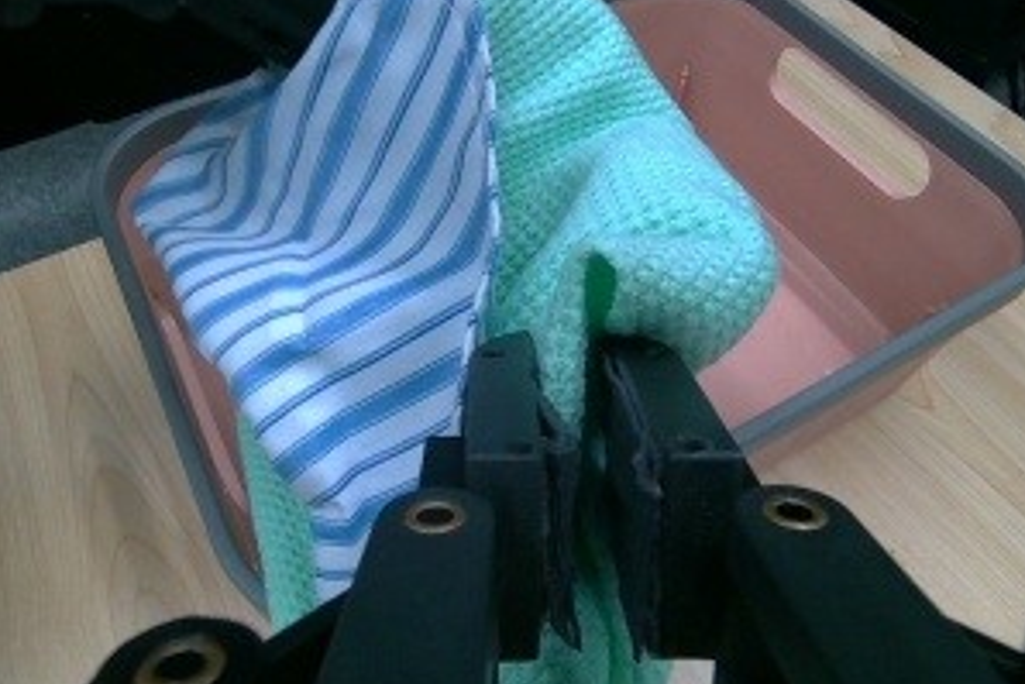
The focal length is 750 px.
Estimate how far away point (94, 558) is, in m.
0.255
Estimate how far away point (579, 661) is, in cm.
9.2
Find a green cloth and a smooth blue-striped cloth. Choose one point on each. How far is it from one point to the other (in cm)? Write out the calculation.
Green cloth: pixel (634, 238), depth: about 9.4 cm
Smooth blue-striped cloth: pixel (321, 211), depth: about 13.1 cm
Difference in the image plane: about 4.9 cm
Depth difference = 13.1 - 9.4 = 3.7 cm
Distance = sqrt(difference in the image plane^2 + depth difference^2) = sqrt(4.9^2 + 3.7^2) = 6.1 cm
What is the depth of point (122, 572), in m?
0.253
